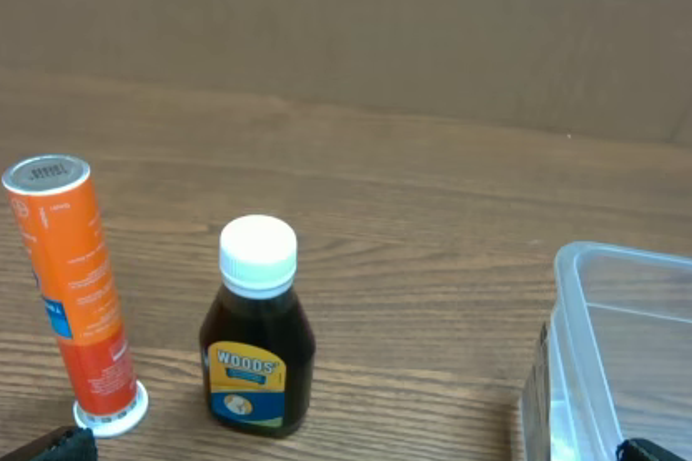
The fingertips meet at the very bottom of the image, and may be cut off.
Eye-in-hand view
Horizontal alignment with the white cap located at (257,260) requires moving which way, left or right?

Left.

